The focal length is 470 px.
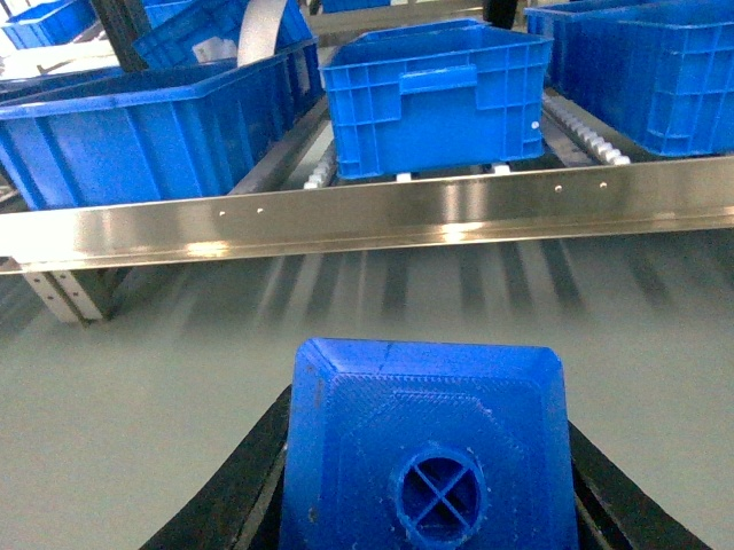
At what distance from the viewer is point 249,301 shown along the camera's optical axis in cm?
106.2

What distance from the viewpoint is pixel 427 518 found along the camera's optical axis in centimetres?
6.5

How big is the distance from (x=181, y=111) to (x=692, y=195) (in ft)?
2.234

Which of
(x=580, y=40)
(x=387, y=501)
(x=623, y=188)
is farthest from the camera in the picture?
(x=580, y=40)

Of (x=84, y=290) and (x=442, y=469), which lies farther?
(x=84, y=290)

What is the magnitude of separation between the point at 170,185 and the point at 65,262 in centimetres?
24.8

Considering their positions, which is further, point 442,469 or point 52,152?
point 52,152

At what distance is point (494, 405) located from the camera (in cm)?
6.6

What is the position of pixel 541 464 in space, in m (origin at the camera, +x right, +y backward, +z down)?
(0.023, -0.066, 0.026)

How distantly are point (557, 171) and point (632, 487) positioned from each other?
585 mm

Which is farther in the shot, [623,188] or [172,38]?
[172,38]

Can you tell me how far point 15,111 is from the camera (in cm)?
61.9

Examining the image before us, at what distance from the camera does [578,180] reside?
0.604 metres

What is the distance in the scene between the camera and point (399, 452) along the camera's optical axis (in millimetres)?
65

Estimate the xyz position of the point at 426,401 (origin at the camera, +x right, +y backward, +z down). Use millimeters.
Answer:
(7, -66, 17)

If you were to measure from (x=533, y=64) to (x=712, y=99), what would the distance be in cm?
23.2

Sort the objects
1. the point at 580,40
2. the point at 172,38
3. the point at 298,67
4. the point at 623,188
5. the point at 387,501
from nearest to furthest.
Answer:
the point at 387,501 < the point at 623,188 < the point at 580,40 < the point at 172,38 < the point at 298,67

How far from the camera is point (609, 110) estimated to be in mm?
787

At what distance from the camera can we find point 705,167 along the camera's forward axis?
581mm

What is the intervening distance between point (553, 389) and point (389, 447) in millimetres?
25

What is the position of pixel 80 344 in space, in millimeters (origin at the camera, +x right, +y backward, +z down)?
(-662, -1025, 130)

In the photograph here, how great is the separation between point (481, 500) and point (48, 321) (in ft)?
4.336

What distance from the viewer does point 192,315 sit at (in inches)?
41.41
